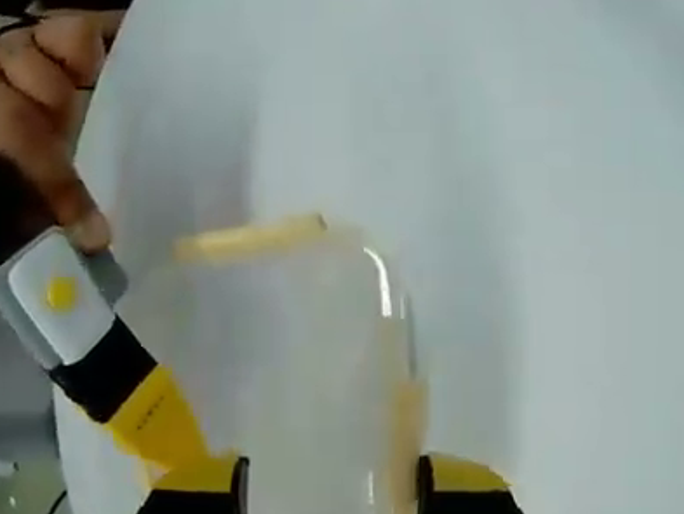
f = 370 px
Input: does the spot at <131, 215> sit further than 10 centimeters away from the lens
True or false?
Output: True.
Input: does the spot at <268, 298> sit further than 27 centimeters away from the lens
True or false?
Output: False.
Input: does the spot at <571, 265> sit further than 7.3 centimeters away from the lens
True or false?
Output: True.
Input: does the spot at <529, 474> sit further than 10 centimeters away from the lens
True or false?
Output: True.
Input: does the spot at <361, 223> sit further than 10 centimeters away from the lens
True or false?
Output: True.
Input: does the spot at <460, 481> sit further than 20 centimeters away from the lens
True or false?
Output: False.
